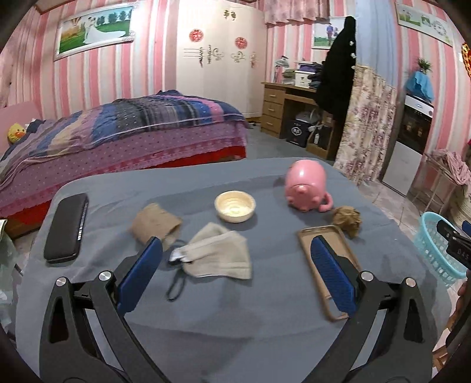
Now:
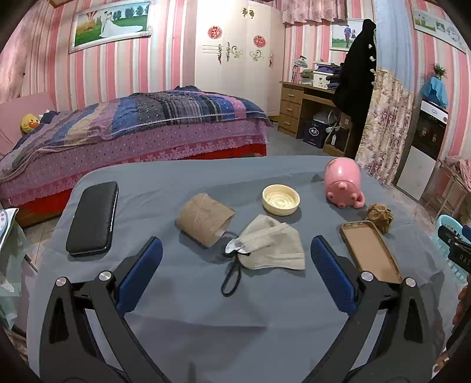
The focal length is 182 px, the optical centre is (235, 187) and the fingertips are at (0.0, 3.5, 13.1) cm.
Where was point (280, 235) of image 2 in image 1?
[225, 244]
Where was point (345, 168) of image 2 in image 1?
[307, 170]
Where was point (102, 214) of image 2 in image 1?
[73, 223]
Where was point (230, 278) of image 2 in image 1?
[175, 285]
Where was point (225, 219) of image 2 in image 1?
[170, 228]
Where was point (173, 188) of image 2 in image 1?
[135, 197]
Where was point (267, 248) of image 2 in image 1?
[211, 256]
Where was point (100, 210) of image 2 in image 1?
[71, 220]
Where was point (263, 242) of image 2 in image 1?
[206, 251]
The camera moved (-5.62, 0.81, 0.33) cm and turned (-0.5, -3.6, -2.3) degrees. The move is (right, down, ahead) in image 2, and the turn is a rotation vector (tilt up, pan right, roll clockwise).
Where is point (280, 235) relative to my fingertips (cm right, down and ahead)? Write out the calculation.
In image 1: (225, 244)
Lens distortion: small
Corrected for the turn = (225, 244) rotated by (0.5, 3.6, 2.3) degrees = (234, 242)
Shift in x = 234 - 280 = -46 px
Pixels from centre = 234 - 235 = -1 px
Depth = (focal length * move right - pixels from centre * move ahead) / shift = (182 * (-5.62) - (-1) * 0.33) / (-46) = (-1022.84 - (-0.33)) / (-46) = -1022.51 / (-46) = 22.2 cm
Right of the camera ≈ 5.8 cm
Down from the camera ≈ 6.2 cm
Offset = (right, down, depth) - fingertips = (5.8, 6.2, 22.2) - (0.0, 3.5, 13.1) = (5.8, 2.7, 9.1) cm
If I closed now, would that point be between the fingertips? no
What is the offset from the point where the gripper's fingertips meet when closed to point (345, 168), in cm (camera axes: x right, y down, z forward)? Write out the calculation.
In image 1: (307, 170)
Lens distortion: too large to triangulate
Estimated depth ≈ 28.0 cm
Right of the camera ≈ 19.5 cm
Down from the camera ≈ -3.4 cm
Offset = (right, down, depth) - fingertips = (19.5, -3.4, 28.0) - (0.0, 3.5, 13.1) = (19.5, -6.9, 14.9) cm
If I closed now, would that point be between the fingertips? no
